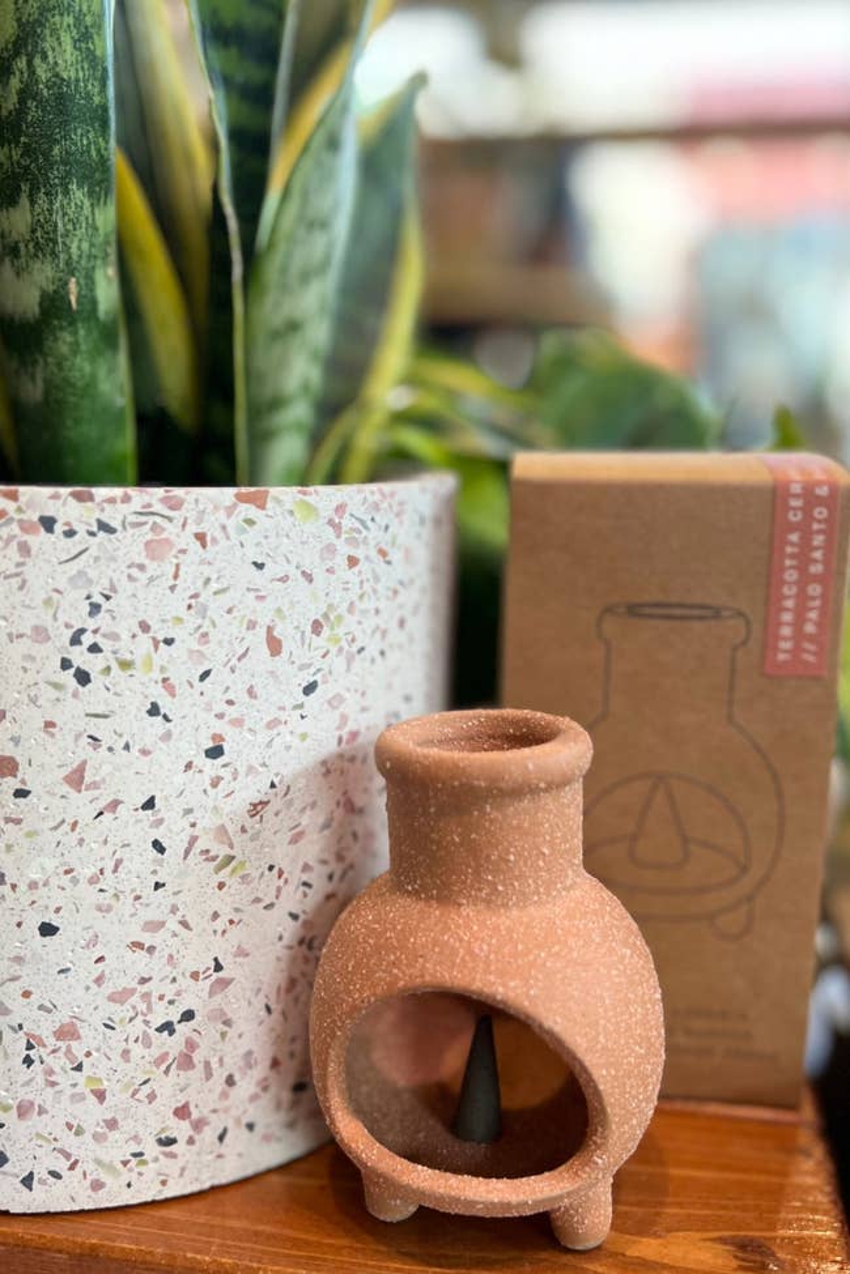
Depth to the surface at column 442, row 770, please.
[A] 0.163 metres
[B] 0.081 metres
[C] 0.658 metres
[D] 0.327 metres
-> D
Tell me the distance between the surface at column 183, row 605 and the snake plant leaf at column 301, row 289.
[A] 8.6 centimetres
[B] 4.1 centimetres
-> A
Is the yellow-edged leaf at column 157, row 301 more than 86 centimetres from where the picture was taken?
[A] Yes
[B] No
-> B
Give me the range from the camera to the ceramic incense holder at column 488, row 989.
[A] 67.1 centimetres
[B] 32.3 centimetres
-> B
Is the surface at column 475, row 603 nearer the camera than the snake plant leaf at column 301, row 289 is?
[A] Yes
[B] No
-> B
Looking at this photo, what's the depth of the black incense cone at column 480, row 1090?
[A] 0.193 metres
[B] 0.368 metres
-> B
